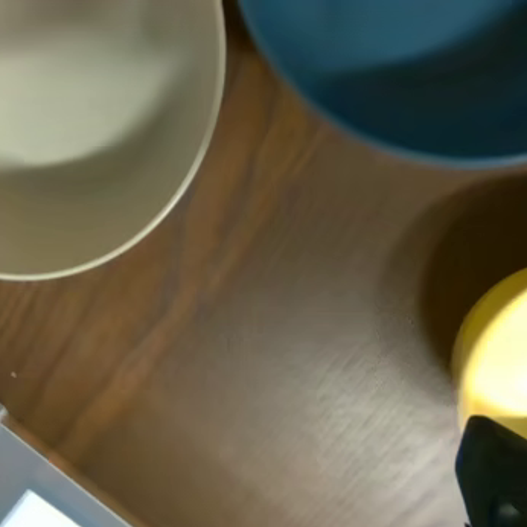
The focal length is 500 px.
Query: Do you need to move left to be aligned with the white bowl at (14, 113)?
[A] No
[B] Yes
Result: [B] Yes
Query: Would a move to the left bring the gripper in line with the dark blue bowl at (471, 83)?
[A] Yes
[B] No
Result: [B] No
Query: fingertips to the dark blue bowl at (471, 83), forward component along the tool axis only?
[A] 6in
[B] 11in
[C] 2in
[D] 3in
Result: [A] 6in
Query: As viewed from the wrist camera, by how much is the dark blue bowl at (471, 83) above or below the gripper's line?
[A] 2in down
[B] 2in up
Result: [B] 2in up
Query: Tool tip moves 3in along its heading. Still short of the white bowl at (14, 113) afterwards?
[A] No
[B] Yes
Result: [B] Yes
